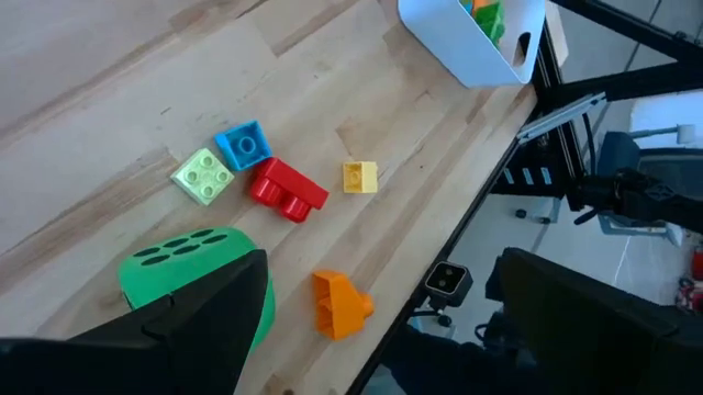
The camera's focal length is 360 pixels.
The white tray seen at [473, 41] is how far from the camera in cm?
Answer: As far as I can tell, the white tray seen at [473, 41] is 40.7 cm from the camera.
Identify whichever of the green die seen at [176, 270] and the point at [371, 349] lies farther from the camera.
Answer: Of the green die seen at [176, 270] and the point at [371, 349], the camera is farther from the point at [371, 349].
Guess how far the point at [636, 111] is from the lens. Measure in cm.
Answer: The point at [636, 111] is at a depth of 339.9 cm.
